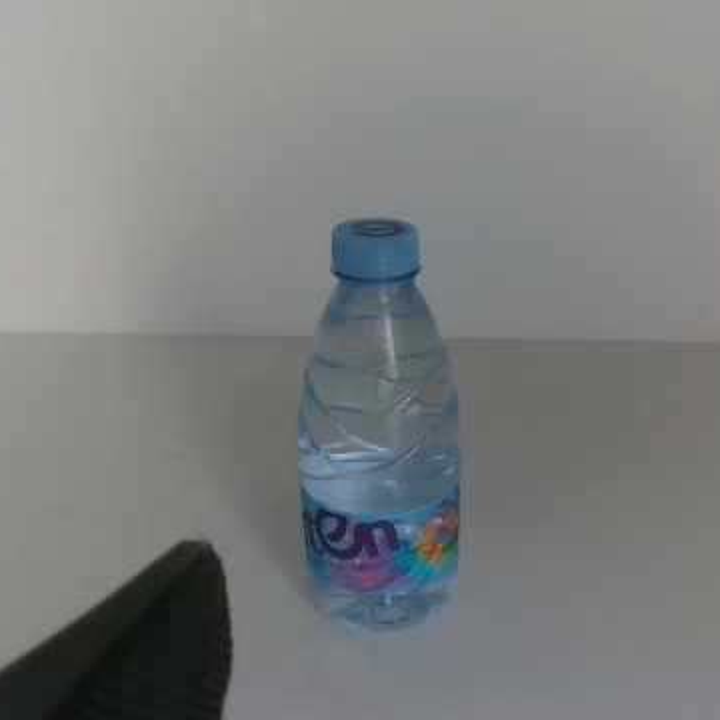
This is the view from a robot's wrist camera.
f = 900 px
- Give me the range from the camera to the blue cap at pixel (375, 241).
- 32.0 centimetres
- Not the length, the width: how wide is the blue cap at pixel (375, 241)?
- 3.0 centimetres
